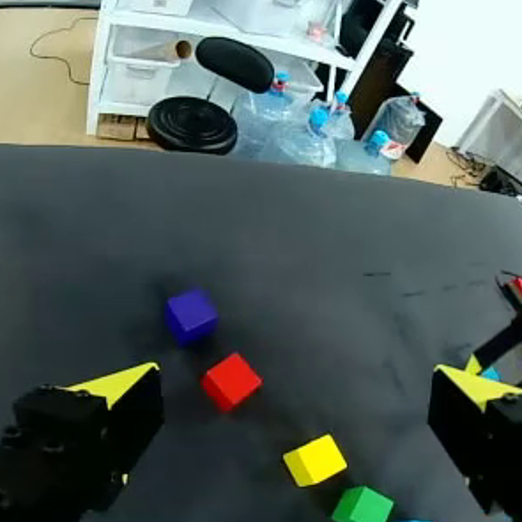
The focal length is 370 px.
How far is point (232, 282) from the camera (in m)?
0.34
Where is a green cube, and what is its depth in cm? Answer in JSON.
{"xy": [361, 510], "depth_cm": 21.1}
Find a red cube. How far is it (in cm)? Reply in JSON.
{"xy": [232, 381], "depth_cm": 24.8}
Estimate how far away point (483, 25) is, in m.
1.97
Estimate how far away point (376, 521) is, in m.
0.21
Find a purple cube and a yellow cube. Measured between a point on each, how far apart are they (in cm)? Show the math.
Purple cube: at (190, 314), depth ≈ 27.0 cm
Yellow cube: at (315, 460), depth ≈ 22.8 cm
Offset across the image ≈ 13.7 cm
Depth offset = 27.0 - 22.8 = 4.2 cm
Total distance = √(offset across the image² + depth offset²) = √(13.7² + 4.2²) = 14.3 cm
